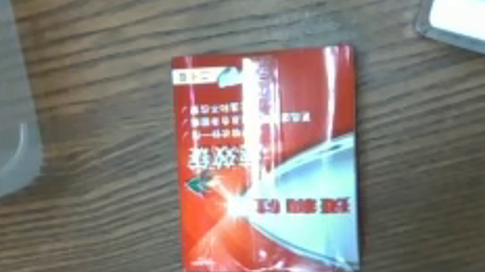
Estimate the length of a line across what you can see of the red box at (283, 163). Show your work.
Physical size ≈ 6.7 cm
Edges: (178, 170), (353, 159)
Apparent size = sqrt((353 - 178)^2 + (170 - 159)^2) = 175 px
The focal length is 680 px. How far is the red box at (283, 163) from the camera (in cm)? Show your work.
Depth = focal length * physical size / apparent size = 680 * 6.7 / 175 = 26.0 cm
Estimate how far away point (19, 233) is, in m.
0.32
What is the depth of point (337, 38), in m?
0.28
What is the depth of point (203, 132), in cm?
26.4
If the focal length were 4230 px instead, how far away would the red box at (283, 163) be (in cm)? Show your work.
Depth = focal length * physical size / apparent size = 4230 * 6.7 / 175 = 161.9 cm
